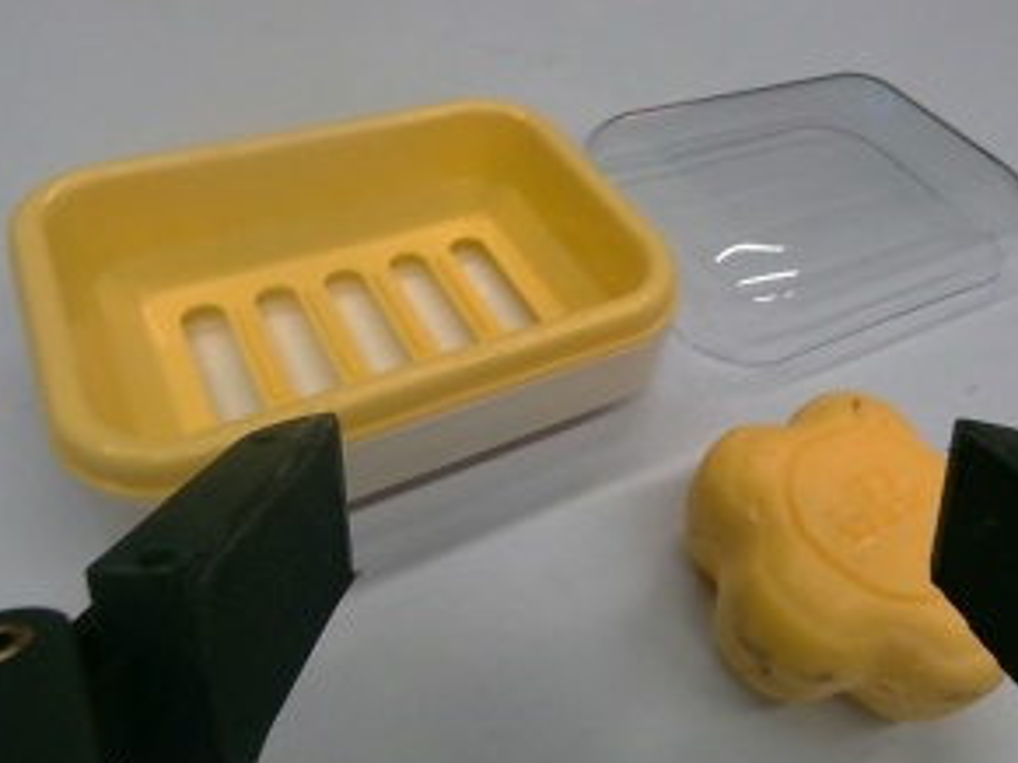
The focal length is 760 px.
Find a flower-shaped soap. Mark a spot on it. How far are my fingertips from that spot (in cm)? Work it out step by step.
Where the fingertips would meet: pixel (631, 464), depth ~ 11.4 cm
Flower-shaped soap: pixel (830, 561), depth ~ 13.0 cm
Forward = object depth - fingertip depth = 13.0 - 11.4 = 1.6 cm
Right of the fingertips ~ 3.6 cm
Down from the fingertips ~ 1.8 cm
Straight-line distance = sqrt(forward**2 + right**2 + down**2) = sqrt(1.6**2 + 3.6**2 + 1.8**2) = 4.3 cm
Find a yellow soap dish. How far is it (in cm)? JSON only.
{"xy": [351, 292], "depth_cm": 19.8}
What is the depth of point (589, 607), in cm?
15.7
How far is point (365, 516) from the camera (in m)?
0.163
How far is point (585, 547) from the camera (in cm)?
16.5
